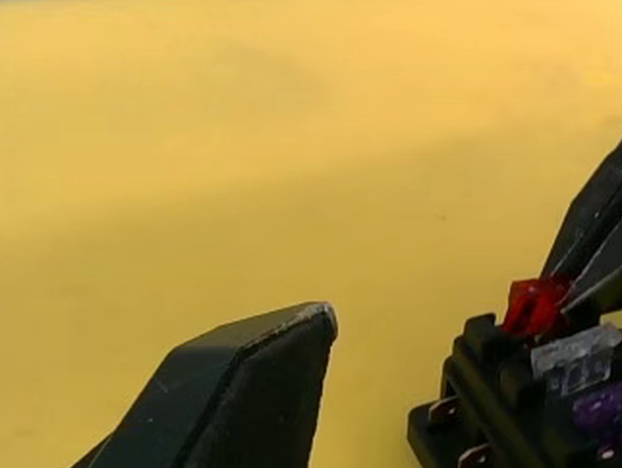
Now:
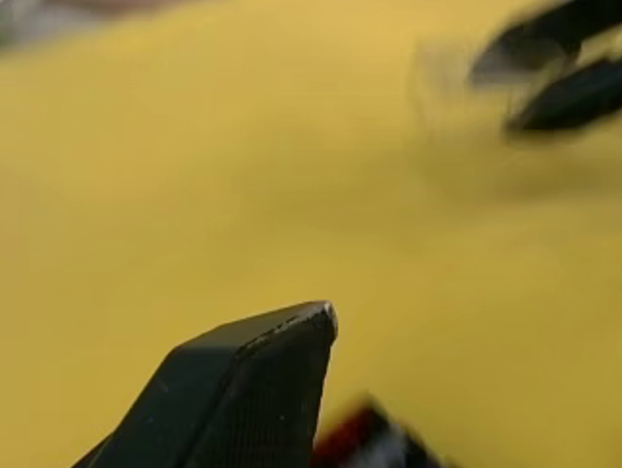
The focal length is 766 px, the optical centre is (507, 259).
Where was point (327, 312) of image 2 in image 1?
on the gripper
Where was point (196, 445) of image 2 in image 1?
on the gripper
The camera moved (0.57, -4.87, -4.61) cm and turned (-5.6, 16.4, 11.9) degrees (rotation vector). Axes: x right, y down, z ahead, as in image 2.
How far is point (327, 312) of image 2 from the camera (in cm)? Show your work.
Match in image 1: it moves with the camera, so can't triangulate
Depth ≈ 10.0 cm
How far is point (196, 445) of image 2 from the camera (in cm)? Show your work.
Match in image 1: it moves with the camera, so can't triangulate
Depth ≈ 6.3 cm
